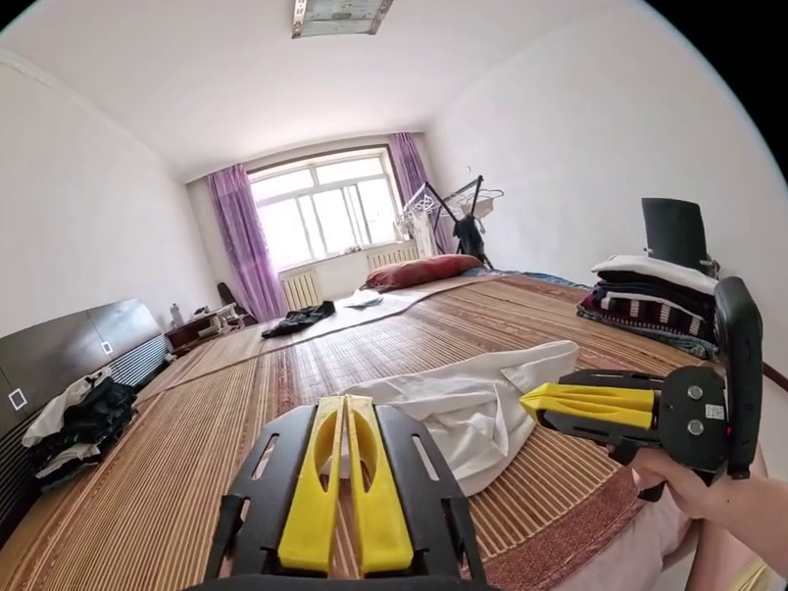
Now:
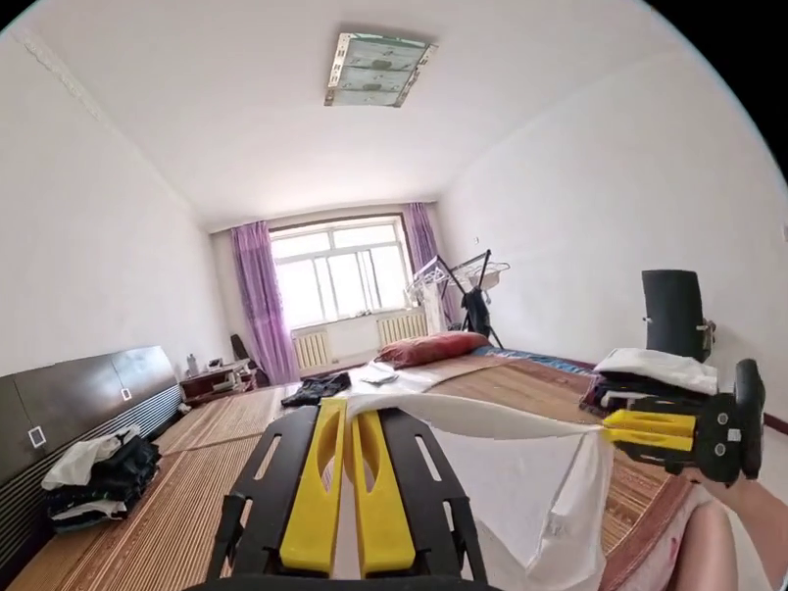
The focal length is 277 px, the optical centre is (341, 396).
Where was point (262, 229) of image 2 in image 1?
[239, 173]
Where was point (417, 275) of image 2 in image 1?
[406, 207]
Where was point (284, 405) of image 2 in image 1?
[265, 337]
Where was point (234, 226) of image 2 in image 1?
[210, 173]
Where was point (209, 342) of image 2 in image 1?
[192, 291]
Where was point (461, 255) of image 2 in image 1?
[452, 184]
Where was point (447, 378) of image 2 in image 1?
[433, 293]
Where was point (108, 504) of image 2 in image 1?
[80, 447]
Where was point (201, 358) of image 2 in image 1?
[185, 307]
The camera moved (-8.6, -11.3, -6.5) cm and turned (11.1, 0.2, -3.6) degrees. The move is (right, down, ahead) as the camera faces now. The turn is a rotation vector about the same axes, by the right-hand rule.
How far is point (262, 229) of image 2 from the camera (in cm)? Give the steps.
Same point in image 1: (239, 173)
Lens distortion: too large to triangulate
Depth ≈ 388.4 cm
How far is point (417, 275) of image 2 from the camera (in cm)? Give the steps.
Same point in image 1: (406, 207)
Lens distortion: too large to triangulate
Depth ≈ 373.3 cm
